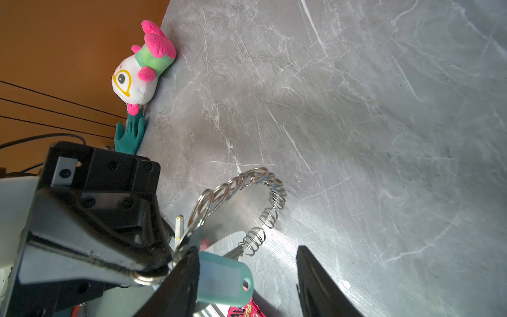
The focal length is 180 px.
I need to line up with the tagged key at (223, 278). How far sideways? I need to move sideways to line up with the tagged key at (223, 278), and the move is 0.015 m left.
